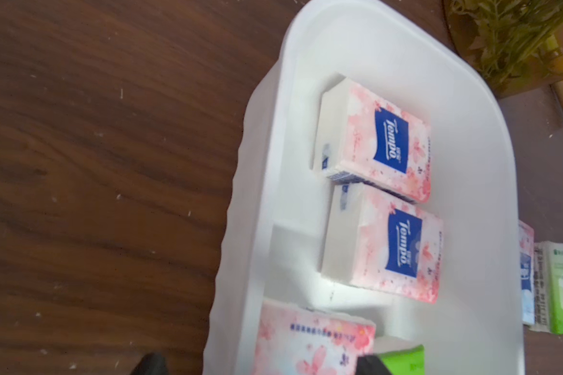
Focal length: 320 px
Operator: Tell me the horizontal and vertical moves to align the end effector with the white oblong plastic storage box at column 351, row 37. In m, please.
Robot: right 0.043 metres and up 0.073 metres
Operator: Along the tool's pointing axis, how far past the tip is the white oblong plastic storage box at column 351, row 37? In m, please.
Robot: 0.121 metres
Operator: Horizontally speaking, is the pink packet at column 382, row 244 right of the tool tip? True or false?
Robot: true
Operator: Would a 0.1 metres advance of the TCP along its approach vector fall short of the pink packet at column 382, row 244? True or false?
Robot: false
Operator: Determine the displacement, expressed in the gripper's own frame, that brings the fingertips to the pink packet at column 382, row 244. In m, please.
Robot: right 0.063 metres, down 0.025 metres and forward 0.084 metres
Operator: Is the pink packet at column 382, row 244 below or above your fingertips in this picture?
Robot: above
